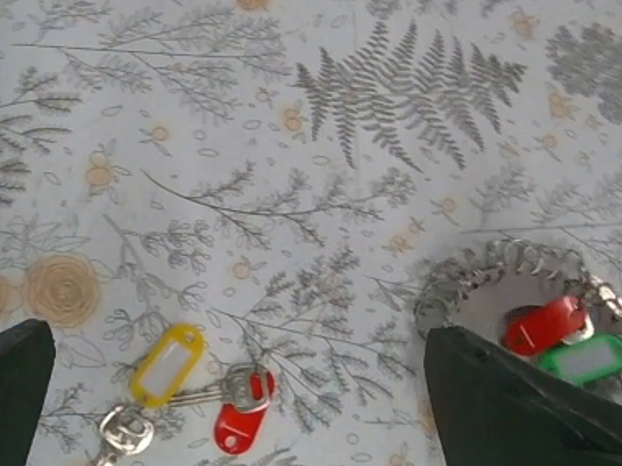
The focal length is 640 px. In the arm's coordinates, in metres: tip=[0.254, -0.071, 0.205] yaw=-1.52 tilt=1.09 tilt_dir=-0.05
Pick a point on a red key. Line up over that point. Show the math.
Red key: at (548, 324)
Spot straight below the gripper: (167, 367)
Offset right in the picture ≈ 0.217 m
Offset up in the picture ≈ 0.026 m
Picture right, in the arm's axes = (cos(yaw), sin(yaw)) = (cos(-1.52), sin(-1.52)) = (0.051, -0.999)
Picture up, in the arm's axes = (-sin(yaw), cos(yaw)) = (0.999, 0.051)
Move = offset right · picture right + offset up · picture up = 0.217 · (0.051, -0.999) + 0.026 · (0.999, 0.051) = (0.037, -0.215) m
New position = tip + move = (0.254, -0.071) + (0.037, -0.215) = (0.291, -0.286) m
Distance to move = √(0.037² + (-0.215)²) = 0.218 m
Lined up to begin with (within 0.02 m)? 0.218 ≥ 0.02, so no
